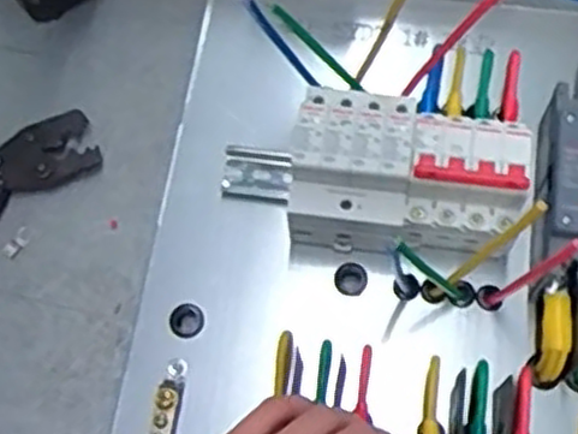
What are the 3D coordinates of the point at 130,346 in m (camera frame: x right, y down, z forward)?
(-0.102, 0.084, 0.546)

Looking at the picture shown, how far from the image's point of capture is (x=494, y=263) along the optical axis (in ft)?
1.800

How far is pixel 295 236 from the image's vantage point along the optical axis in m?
0.555

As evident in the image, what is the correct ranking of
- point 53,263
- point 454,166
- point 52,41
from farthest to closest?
point 52,41, point 53,263, point 454,166

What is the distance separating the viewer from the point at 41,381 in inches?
21.50

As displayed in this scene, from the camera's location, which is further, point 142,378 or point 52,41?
point 52,41

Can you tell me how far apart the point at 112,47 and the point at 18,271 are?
0.599ft

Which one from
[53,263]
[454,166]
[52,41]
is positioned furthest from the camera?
[52,41]

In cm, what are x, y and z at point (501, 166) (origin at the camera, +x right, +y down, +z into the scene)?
(12.6, -3.0, 50.2)

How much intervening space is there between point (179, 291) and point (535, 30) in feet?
1.057

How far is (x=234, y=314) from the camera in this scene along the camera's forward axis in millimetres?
553

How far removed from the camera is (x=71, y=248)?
58.1 cm

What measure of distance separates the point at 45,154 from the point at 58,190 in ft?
0.087

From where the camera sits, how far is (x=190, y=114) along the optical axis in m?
0.603

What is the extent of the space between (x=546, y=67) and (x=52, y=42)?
36.3 centimetres

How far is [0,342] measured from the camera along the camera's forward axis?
555 millimetres

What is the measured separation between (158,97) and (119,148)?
0.046 m

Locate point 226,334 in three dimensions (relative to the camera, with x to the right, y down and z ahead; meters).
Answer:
(-0.041, 0.076, 0.548)

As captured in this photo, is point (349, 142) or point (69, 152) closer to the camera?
point (349, 142)

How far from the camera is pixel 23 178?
0.586m

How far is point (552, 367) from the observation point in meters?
0.505

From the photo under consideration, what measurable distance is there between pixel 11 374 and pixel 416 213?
28.0 centimetres
